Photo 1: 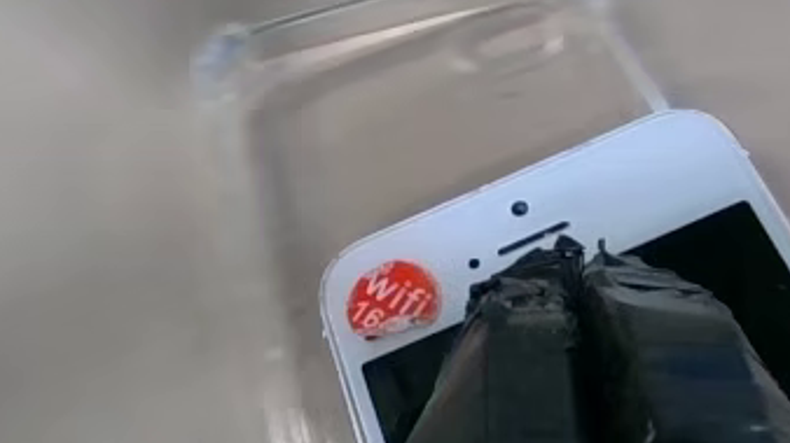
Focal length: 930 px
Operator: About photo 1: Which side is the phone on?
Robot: right
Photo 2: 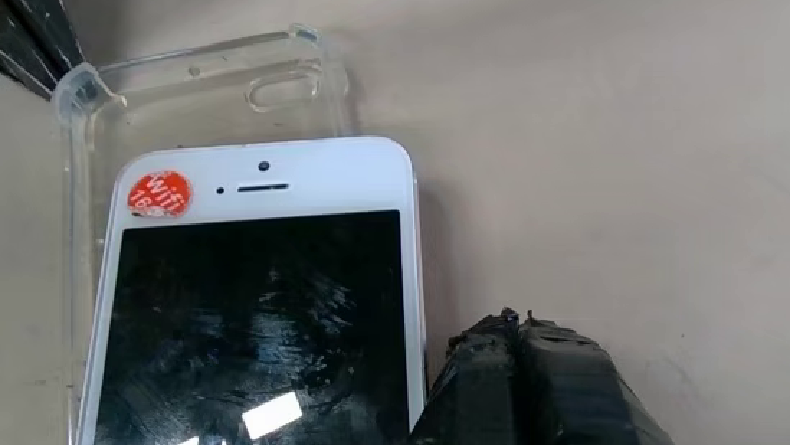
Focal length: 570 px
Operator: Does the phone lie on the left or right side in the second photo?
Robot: left
